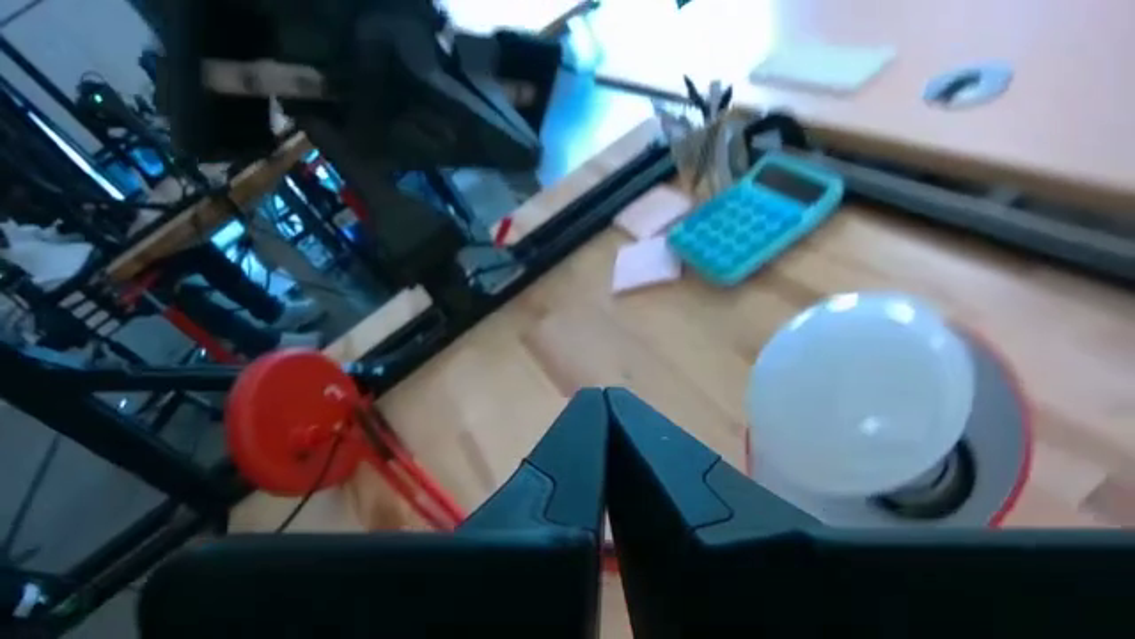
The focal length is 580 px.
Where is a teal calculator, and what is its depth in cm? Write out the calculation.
Position in the image: (767, 212)
Endpoints: (692, 267), (821, 167)
Size in pixels = sqrt((821 - 692)**2 + (267 - 167)**2) = 163 px
Physical size ~ 16.5 cm
Depth = focal length * physical size / size in pixels = 580 * 16.5 / 163 = 58.7 cm
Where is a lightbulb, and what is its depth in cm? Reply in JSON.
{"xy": [861, 380], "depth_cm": 24.2}
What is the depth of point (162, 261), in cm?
238.9
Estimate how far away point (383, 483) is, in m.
0.58
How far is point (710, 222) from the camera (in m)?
0.59
